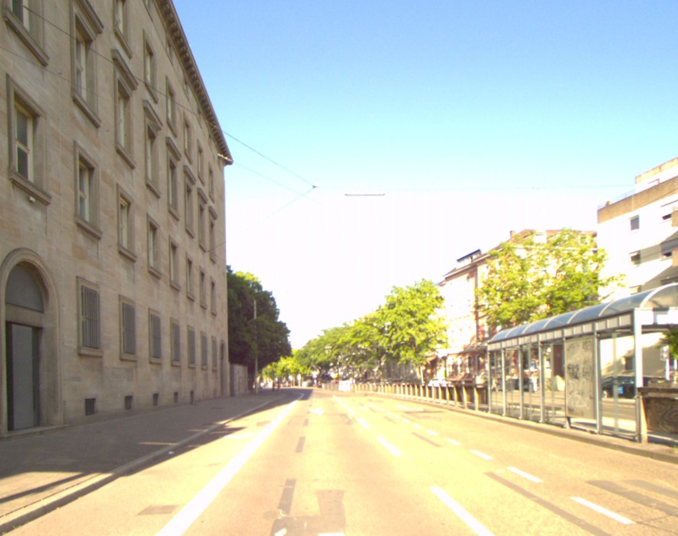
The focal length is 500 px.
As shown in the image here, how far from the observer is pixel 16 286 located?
495 inches

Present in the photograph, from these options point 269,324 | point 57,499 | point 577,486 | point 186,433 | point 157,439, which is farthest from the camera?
point 269,324

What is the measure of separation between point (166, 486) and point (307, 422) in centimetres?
1087

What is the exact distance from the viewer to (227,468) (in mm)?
8976

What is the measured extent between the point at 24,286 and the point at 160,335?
1017 cm

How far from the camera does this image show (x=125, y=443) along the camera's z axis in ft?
38.7

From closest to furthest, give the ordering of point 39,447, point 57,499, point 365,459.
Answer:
point 57,499, point 365,459, point 39,447

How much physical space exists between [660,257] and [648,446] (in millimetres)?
35669

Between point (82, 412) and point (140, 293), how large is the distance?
706cm

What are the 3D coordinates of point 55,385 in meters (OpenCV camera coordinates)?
(-8.06, 3.25, 13.39)

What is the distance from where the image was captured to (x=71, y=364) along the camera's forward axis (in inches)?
568

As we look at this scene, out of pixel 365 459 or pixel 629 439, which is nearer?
pixel 365 459

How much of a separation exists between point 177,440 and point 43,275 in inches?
226

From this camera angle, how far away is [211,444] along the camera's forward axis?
12622 millimetres

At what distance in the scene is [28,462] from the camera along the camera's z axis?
8.78 metres

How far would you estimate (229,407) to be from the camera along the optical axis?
26.5m

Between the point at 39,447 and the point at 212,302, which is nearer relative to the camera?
the point at 39,447

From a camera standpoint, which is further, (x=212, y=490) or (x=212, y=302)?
(x=212, y=302)

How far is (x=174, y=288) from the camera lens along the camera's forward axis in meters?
25.9

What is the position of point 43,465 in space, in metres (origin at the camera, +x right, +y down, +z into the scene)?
(-5.60, 3.65, 8.55)

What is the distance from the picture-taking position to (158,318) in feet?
75.5

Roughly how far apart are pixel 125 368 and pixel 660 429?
1701cm

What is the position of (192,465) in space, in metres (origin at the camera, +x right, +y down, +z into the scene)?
(-3.00, 3.93, 9.37)
